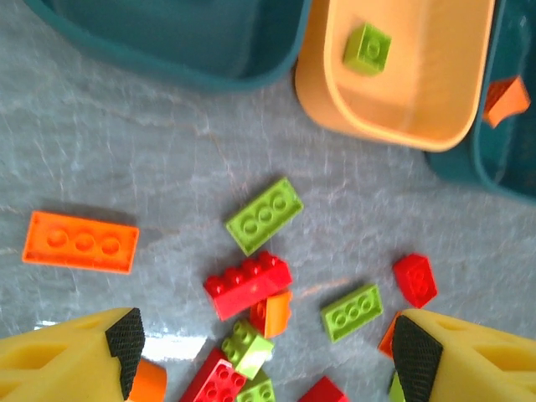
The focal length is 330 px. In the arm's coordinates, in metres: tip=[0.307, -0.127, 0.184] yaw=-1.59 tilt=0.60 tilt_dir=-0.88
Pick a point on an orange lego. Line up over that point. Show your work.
Orange lego: pixel (60, 240)
Going straight down, the gripper lands at: (165, 233)
Offset right in the picture ≈ -0.068 m
Offset up in the picture ≈ 0.003 m
Picture right, in the arm's axes = (cos(yaw), sin(yaw)) = (cos(-1.59), sin(-1.59)) = (-0.019, -1.000)
Picture up, in the arm's axes = (-sin(yaw), cos(yaw)) = (1.000, -0.019)
Move = offset right × picture right + offset up × picture up = -0.068 × (-0.019, -1.000) + 0.003 × (1.000, -0.019) = (0.004, 0.068) m
Goal = tip + move = (0.307, -0.127) + (0.004, 0.068) = (0.311, -0.059) m
Length of the move = √(0.004² + 0.068²) = 0.068 m
Lined up before the move (within 0.02 m)? 0.068 ≥ 0.02, so no
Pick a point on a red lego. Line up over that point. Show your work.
Red lego: pixel (246, 285)
Going straight down, the gripper lands at: (165, 233)
Offset right in the picture ≈ 0.052 m
Offset up in the picture ≈ -0.039 m
Picture right, in the arm's axes = (cos(yaw), sin(yaw)) = (cos(-1.59), sin(-1.59)) = (-0.019, -1.000)
Picture up, in the arm's axes = (-sin(yaw), cos(yaw)) = (1.000, -0.019)
Move = offset right × picture right + offset up × picture up = 0.052 × (-0.019, -1.000) + (-0.039) × (1.000, -0.019) = (-0.040, -0.051) m
Goal = tip + move = (0.307, -0.127) + (-0.040, -0.051) = (0.267, -0.178) m
Length of the move = √((-0.040)² + (-0.051)²) = 0.065 m
Lined up before the move (within 0.02 m)? 0.065 ≥ 0.02, so no
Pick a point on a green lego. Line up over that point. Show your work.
Green lego: pixel (266, 213)
Going straight down, the gripper lands at: (165, 233)
Offset right in the picture ≈ 0.080 m
Offset up in the picture ≈ 0.012 m
Picture right, in the arm's axes = (cos(yaw), sin(yaw)) = (cos(-1.59), sin(-1.59)) = (-0.019, -1.000)
Picture up, in the arm's axes = (-sin(yaw), cos(yaw)) = (1.000, -0.019)
Move = offset right × picture right + offset up × picture up = 0.080 × (-0.019, -1.000) + 0.012 × (1.000, -0.019) = (0.010, -0.080) m
Goal = tip + move = (0.307, -0.127) + (0.010, -0.080) = (0.317, -0.207) m
Length of the move = √(0.010² + (-0.080)²) = 0.081 m
Lined up before the move (within 0.02 m)? 0.081 ≥ 0.02, so no
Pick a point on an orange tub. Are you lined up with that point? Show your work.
Orange tub: pixel (420, 104)
Going straight down, the gripper lands at: (165, 233)
Offset right in the picture ≈ 0.249 m
Offset up in the picture ≈ 0.112 m
Picture right, in the arm's axes = (cos(yaw), sin(yaw)) = (cos(-1.59), sin(-1.59)) = (-0.019, -1.000)
Picture up, in the arm's axes = (-sin(yaw), cos(yaw)) = (1.000, -0.019)
Move = offset right × picture right + offset up × picture up = 0.249 × (-0.019, -1.000) + 0.112 × (1.000, -0.019) = (0.107, -0.251) m
Goal = tip + move = (0.307, -0.127) + (0.107, -0.251) = (0.414, -0.378) m
Length of the move = √(0.107² + (-0.251)²) = 0.273 m
Lined up (within 0.02 m)? 0.273 ≥ 0.02, so no
